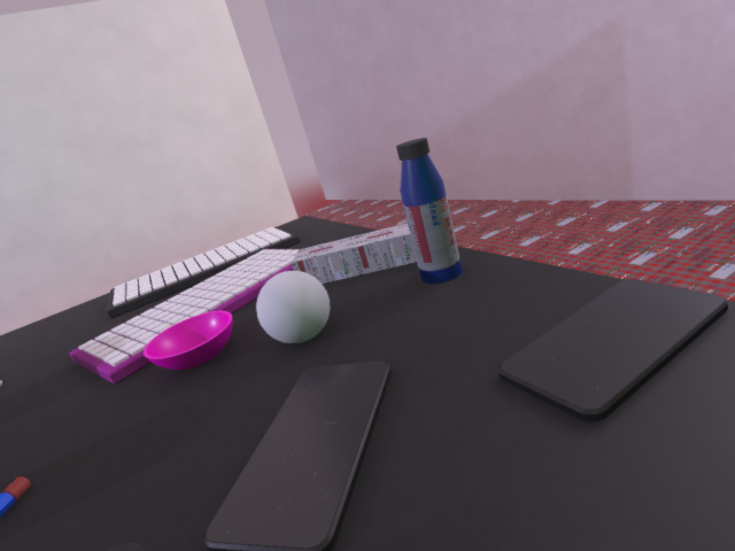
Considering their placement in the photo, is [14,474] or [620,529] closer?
[620,529]

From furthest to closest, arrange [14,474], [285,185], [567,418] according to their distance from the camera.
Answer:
[285,185], [14,474], [567,418]

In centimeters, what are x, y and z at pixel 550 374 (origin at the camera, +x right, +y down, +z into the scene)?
(11.1, 6.0, 27.4)

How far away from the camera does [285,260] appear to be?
624 millimetres

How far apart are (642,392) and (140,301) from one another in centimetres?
63.2

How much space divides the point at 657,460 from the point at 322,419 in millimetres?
185

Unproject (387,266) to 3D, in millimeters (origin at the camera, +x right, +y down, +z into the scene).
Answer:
(24, -10, 531)

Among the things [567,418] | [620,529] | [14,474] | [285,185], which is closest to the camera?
[620,529]

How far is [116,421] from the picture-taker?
377 mm

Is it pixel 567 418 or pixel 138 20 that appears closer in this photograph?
pixel 567 418

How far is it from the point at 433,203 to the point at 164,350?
303 mm

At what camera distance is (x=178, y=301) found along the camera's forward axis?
1.901ft

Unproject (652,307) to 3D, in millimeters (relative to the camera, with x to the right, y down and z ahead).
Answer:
(196, 22, 309)

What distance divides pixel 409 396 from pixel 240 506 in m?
0.122

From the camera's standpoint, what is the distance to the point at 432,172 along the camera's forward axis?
423 mm

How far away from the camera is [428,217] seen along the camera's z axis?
1.413 ft

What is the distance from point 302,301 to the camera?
38.4 cm

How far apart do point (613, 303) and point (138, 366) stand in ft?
1.437

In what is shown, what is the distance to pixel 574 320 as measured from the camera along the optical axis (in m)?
0.319

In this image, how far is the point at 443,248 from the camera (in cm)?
44.3

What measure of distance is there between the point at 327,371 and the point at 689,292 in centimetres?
26.4

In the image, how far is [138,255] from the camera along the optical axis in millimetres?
879

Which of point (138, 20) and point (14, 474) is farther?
point (138, 20)
